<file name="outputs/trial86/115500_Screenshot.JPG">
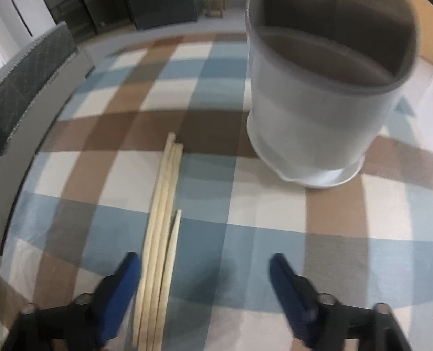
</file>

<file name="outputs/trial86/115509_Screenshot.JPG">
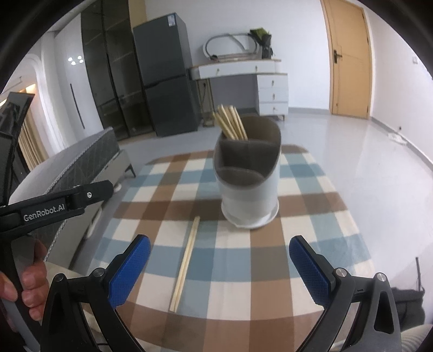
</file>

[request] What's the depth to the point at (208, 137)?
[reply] The camera depth at the point at (208, 137) is 157.7 cm.
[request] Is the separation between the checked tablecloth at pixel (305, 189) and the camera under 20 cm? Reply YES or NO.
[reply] NO
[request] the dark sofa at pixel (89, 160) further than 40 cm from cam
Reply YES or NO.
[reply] YES
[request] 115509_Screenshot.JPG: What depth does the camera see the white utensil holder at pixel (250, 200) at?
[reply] Along the camera's viewing axis, the white utensil holder at pixel (250, 200) is 25.5 cm out.
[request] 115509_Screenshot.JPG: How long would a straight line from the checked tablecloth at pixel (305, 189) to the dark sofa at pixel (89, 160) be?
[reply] A straight line from the checked tablecloth at pixel (305, 189) to the dark sofa at pixel (89, 160) would be 103.8 cm long.
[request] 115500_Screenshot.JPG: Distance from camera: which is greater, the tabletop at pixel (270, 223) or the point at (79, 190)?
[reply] Given the tabletop at pixel (270, 223) and the point at (79, 190), the farther one from the lens is the point at (79, 190).
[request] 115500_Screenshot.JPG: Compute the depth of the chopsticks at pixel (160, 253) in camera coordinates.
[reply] Looking through the camera, the chopsticks at pixel (160, 253) are about 14.7 cm away.
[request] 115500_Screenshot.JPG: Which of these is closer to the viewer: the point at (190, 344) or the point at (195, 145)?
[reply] Between the point at (190, 344) and the point at (195, 145), the lens is nearest to the point at (190, 344).
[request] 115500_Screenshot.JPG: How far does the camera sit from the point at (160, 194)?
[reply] From the look of it, the point at (160, 194) is 17.5 cm from the camera.
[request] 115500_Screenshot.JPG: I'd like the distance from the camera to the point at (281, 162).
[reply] From the lens, the point at (281, 162) is about 15.6 cm away.
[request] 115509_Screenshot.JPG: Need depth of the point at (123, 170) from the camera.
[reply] The camera's distance to the point at (123, 170) comes out to 103.1 cm.
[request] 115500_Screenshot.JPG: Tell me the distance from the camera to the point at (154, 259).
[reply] From the look of it, the point at (154, 259) is 14.6 cm from the camera.
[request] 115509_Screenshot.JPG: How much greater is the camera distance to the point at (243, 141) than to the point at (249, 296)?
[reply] Along the optical axis, the point at (243, 141) is offset behind the point at (249, 296) by 5.9 cm.
